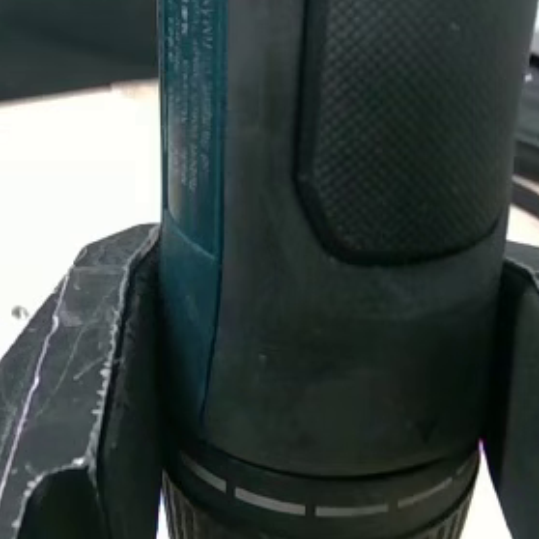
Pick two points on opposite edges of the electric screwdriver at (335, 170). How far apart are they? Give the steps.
Physical size ~ 3.2 cm
Edges: (165, 170), (510, 170)
Size in the image = 510 - 165 = 345 px
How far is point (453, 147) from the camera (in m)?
0.07
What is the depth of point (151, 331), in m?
0.08
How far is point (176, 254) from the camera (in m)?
0.07
